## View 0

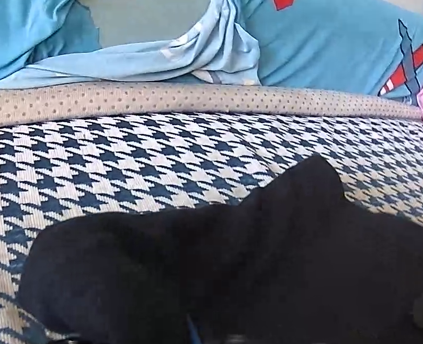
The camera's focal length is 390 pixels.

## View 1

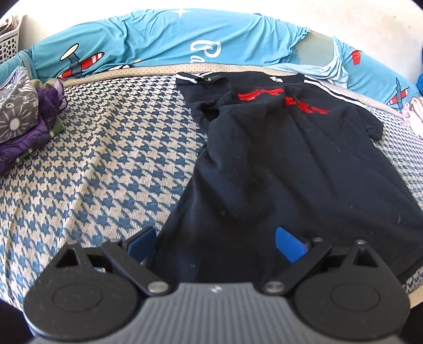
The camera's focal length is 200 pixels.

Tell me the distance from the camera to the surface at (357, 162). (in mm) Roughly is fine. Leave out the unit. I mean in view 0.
396
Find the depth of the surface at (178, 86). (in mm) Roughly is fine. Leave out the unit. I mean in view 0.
377
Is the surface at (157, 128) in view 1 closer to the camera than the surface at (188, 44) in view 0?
yep
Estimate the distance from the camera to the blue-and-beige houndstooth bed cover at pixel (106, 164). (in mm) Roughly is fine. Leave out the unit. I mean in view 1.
216
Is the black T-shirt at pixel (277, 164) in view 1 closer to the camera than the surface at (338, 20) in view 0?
yep
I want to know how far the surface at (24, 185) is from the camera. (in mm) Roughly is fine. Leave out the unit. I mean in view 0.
245
